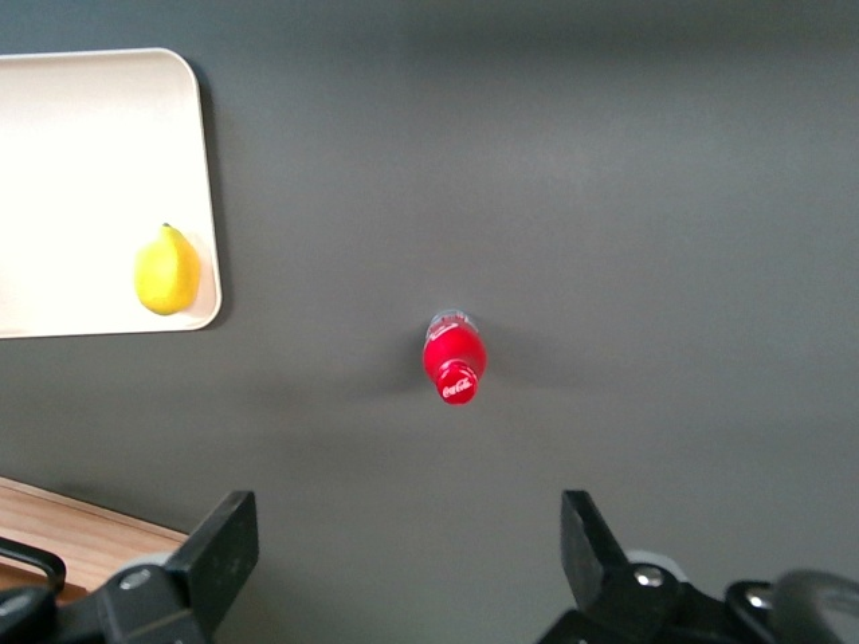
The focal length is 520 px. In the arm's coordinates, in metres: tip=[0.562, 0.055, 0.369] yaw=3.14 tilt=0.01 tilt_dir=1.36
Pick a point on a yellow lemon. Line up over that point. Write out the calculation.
Yellow lemon: at (167, 270)
Going straight down, the gripper lands at: (426, 342)
Error right in the image ~ -0.239 m
Error up in the image ~ 0.061 m
Image right, in the arm's axes = (cos(yaw), sin(yaw)) = (cos(3.14), sin(3.14)) = (-1.000, 0.002)
Image up, in the arm's axes = (-sin(yaw), cos(yaw)) = (-0.002, -1.000)
Move = error right * image right + error up * image up = -0.239 * (-1.000, 0.002) + 0.061 * (-0.002, -1.000) = (0.239, -0.061) m
Target = tip + move = (0.562, 0.055) + (0.239, -0.061) = (0.801, -0.006) m
Length of the move = sqrt(0.239**2 + (-0.061)**2) = 0.247 m
Lined up before moving (within 0.02 m)? 0.247 >= 0.02, so no
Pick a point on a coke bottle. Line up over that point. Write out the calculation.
Coke bottle: at (454, 356)
Going straight down, the gripper lands at: (426, 342)
Error right in the image ~ 0.021 m
Error up in the image ~ -0.002 m
Image right, in the arm's axes = (cos(yaw), sin(yaw)) = (cos(3.14), sin(3.14)) = (-1.000, 0.002)
Image up, in the arm's axes = (-sin(yaw), cos(yaw)) = (-0.002, -1.000)
Move = error right * image right + error up * image up = 0.021 * (-1.000, 0.002) + (-0.002) * (-0.002, -1.000) = (-0.021, 0.002) m
Target = tip + move = (0.562, 0.055) + (-0.021, 0.002) = (0.541, 0.057) m
Length of the move = sqrt((-0.021)**2 + 0.002**2) = 0.021 m
Lined up before moving (within 0.02 m)? 0.021 >= 0.02, so no
